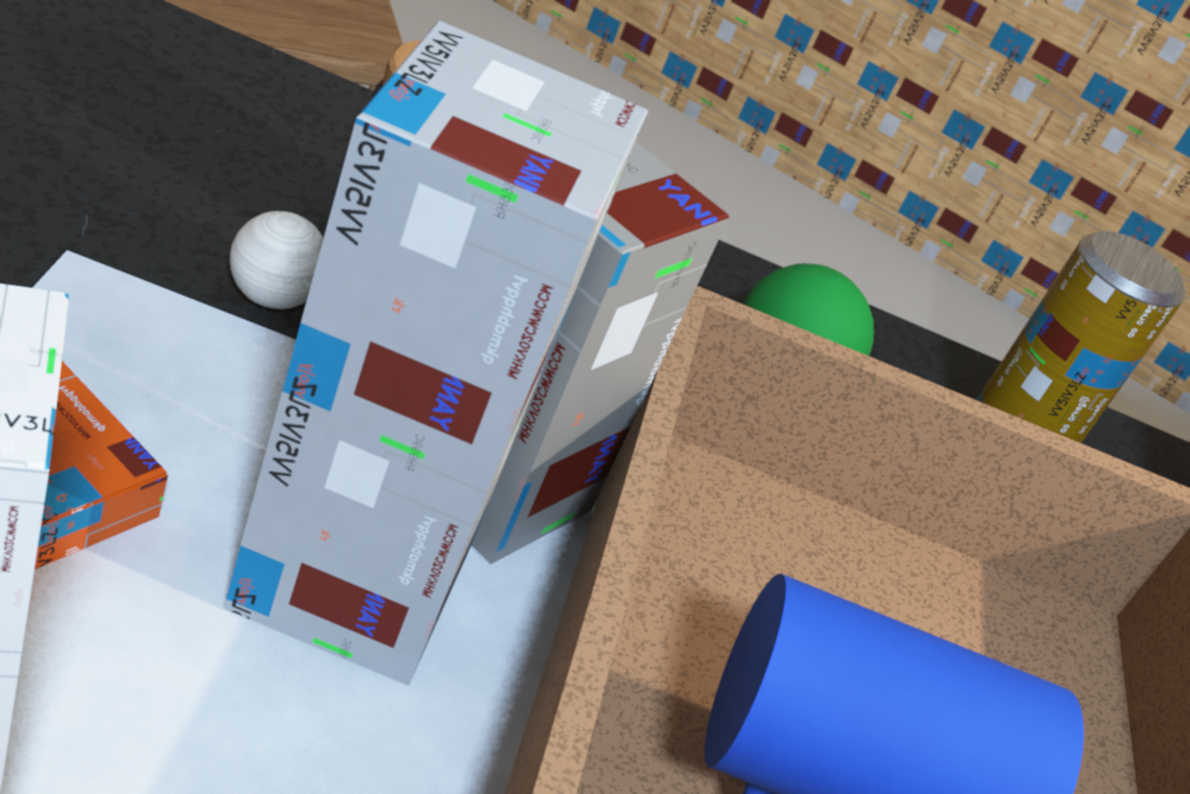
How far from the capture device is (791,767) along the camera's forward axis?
473 mm

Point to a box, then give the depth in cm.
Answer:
(424, 341), 45.2 cm

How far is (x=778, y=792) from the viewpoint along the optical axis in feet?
1.600

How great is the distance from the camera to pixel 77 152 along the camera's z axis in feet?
2.340

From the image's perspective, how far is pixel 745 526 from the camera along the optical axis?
0.664 m

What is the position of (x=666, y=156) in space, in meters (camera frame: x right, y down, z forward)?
(0.134, -0.454, 2.859)

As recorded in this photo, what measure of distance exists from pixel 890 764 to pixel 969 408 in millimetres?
231

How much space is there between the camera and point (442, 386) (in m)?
0.460

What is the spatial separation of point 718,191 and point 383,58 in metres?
1.107

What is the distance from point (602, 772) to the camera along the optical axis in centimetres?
53.7

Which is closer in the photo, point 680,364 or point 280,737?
point 280,737

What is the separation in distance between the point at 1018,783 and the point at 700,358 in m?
0.255

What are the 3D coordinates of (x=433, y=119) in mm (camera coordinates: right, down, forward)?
(-45, -78, 425)

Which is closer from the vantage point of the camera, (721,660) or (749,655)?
(749,655)

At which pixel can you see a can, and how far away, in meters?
[1087,335], 0.687 meters

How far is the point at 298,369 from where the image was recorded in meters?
0.469

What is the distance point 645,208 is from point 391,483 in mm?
133

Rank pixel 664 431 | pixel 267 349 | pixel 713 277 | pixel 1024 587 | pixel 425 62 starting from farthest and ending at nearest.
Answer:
pixel 713 277, pixel 1024 587, pixel 267 349, pixel 664 431, pixel 425 62

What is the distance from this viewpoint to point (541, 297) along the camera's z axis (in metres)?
0.434
